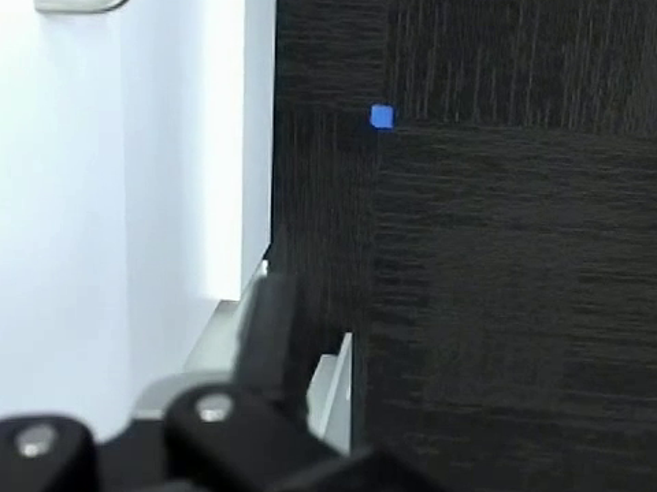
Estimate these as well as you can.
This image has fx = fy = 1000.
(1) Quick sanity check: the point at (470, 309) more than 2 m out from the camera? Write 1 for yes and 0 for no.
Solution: 0
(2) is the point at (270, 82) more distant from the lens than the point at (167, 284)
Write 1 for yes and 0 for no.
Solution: 1
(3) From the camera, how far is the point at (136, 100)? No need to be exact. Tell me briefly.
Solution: The camera sees the point at (136, 100) at a depth of 0.56 m.
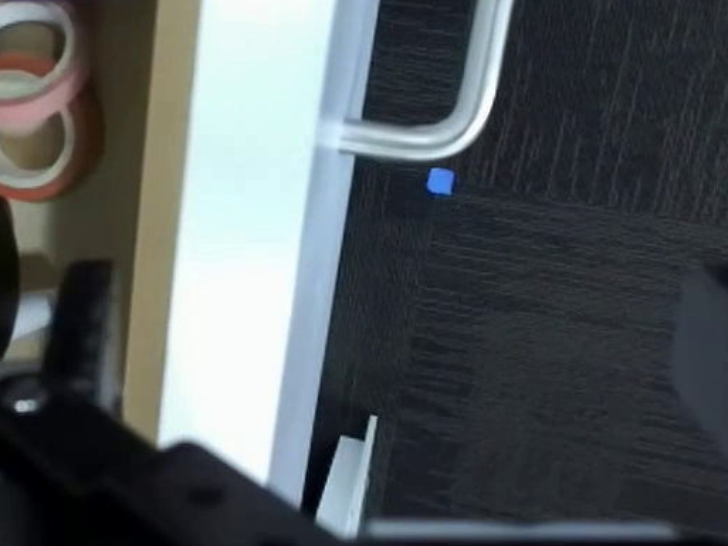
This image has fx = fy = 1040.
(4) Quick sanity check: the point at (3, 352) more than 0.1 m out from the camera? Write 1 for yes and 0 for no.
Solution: 1
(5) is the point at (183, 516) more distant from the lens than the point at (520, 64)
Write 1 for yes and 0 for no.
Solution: 0
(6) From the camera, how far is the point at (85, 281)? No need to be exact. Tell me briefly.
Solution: The camera sees the point at (85, 281) at a depth of 0.14 m.
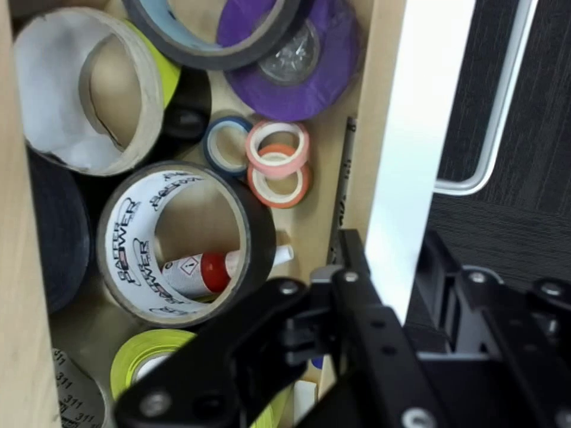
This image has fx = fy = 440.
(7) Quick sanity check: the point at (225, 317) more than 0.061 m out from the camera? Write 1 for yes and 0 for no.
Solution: 1
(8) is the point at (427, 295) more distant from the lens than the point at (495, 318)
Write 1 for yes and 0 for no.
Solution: 1
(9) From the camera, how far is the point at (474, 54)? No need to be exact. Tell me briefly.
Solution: The camera sees the point at (474, 54) at a depth of 0.84 m.
